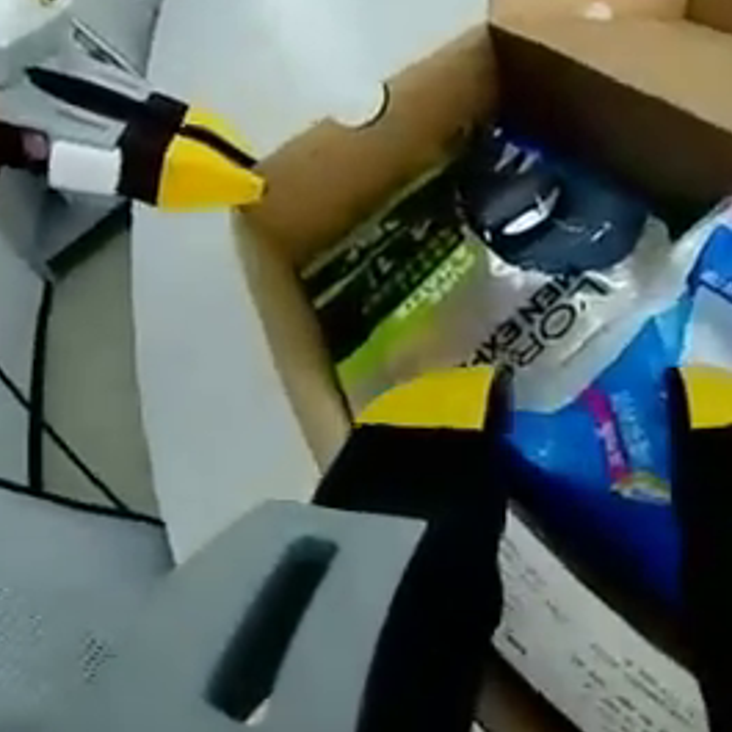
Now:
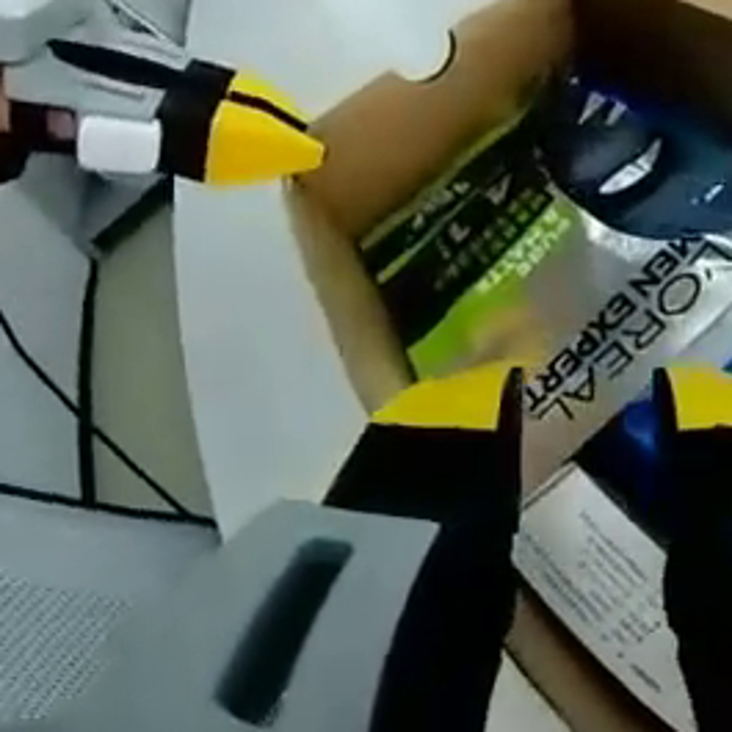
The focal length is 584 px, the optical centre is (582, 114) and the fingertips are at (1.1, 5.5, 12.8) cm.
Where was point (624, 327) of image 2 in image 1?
[511, 348]
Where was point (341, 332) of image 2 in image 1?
[279, 351]
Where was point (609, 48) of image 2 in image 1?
[526, 103]
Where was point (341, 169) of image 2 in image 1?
[284, 202]
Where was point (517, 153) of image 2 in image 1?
[441, 196]
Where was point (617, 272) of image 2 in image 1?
[509, 301]
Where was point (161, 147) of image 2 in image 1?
[121, 173]
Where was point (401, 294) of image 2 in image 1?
[334, 318]
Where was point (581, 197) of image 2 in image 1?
[488, 236]
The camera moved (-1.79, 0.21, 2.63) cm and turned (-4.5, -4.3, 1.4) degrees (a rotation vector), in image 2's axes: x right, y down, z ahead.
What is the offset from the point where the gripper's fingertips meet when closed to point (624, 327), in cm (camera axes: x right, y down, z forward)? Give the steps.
Same point in image 1: (511, 348)
Lens distortion: too large to triangulate
Depth by eye ≈ 14.1 cm
Right of the camera ≈ 1.1 cm
Down from the camera ≈ 5.4 cm
Offset = (right, down, depth) - fingertips = (1.1, 5.4, 14.1) - (1.1, 5.5, 12.8) = (0.0, -0.1, 1.3) cm
If I closed now, would that point be between the fingertips? maybe
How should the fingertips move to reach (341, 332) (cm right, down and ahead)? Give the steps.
Same point in image 1: (279, 351)
Lens distortion: too large to triangulate
Depth by eye ≈ 14.1 cm
Right of the camera ≈ -6.6 cm
Down from the camera ≈ 5.9 cm
Offset = (right, down, depth) - fingertips = (-6.6, 5.9, 14.1) - (1.1, 5.5, 12.8) = (-7.7, 0.4, 1.3) cm
If I closed now, would that point be between the fingertips? no
